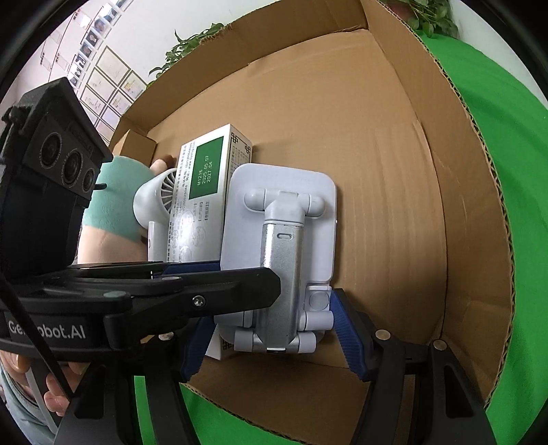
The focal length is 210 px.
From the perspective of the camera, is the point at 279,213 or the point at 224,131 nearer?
the point at 279,213

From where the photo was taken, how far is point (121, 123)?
0.310 m

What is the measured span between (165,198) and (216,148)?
0.067 metres

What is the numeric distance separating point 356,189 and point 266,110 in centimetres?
12.7

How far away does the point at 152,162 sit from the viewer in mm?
311

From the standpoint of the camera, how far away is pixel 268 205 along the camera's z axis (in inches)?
4.57

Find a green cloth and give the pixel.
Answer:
[514, 171]

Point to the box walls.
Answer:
(456, 192)

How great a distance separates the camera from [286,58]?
0.620 ft

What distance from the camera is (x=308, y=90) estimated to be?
0.166 meters

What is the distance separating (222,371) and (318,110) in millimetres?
221

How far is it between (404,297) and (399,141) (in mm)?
106

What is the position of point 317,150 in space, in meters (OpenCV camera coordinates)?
(0.035, -0.067, 0.152)

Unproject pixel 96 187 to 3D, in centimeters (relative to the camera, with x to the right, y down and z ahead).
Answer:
(-19.4, -5.5, 16.7)

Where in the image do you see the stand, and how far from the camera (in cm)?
(281, 240), 11.1 cm

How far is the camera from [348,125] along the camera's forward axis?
0.466ft

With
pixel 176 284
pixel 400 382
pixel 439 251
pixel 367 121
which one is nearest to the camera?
pixel 400 382

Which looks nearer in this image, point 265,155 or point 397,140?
point 397,140

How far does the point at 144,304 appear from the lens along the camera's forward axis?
6.0cm

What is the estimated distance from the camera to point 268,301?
94 mm
